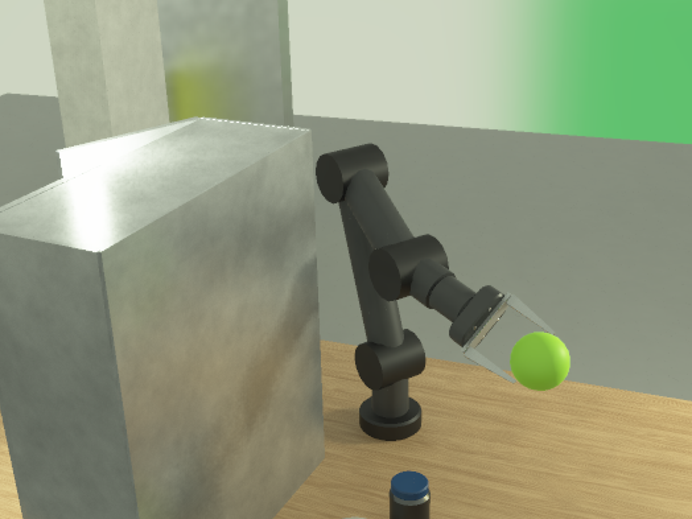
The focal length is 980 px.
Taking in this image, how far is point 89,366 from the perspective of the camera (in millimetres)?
1106

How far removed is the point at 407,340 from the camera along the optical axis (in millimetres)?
1674

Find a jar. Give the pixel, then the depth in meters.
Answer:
(410, 507), 1.413 meters

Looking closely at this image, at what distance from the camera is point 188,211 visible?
1170 mm

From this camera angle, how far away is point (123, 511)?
1179mm

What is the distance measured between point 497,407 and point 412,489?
0.420 m

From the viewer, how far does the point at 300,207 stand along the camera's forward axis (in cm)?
143.0

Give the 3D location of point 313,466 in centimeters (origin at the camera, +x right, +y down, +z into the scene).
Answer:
(-5.4, 34.4, 161.8)

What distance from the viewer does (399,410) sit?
169.8 cm

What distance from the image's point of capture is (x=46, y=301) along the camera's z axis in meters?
1.096

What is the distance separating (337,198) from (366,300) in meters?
0.178

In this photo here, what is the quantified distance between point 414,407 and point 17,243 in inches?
33.72

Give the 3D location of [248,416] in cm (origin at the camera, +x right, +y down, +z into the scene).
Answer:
(-13.8, 22.4, 138.8)

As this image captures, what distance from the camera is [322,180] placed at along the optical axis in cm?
163.8

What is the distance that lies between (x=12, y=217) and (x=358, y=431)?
0.803 m
